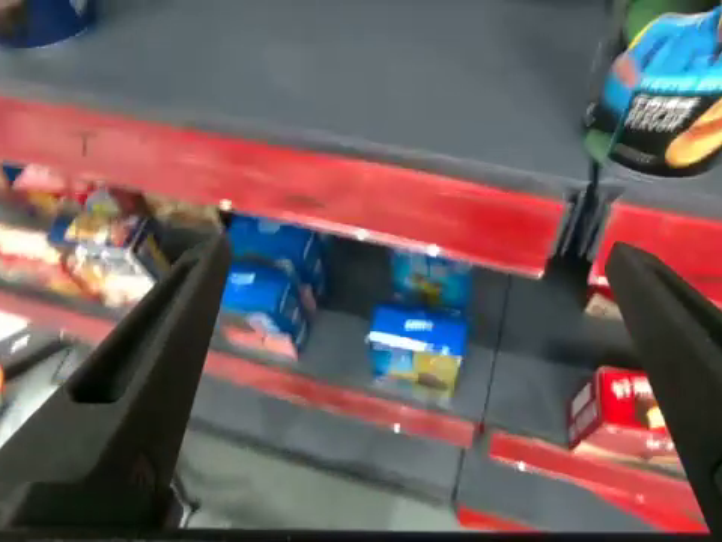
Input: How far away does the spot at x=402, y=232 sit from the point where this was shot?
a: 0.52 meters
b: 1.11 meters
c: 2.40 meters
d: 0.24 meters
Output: d: 0.24 meters
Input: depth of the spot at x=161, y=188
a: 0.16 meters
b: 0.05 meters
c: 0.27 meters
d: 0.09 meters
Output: c: 0.27 meters
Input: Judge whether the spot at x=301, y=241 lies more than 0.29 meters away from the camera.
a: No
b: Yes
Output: b: Yes
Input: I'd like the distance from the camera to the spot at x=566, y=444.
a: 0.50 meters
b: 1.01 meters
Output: a: 0.50 meters
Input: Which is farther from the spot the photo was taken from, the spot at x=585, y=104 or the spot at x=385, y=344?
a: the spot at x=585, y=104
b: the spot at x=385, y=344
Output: b: the spot at x=385, y=344
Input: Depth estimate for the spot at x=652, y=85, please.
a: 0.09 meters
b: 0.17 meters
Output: b: 0.17 meters
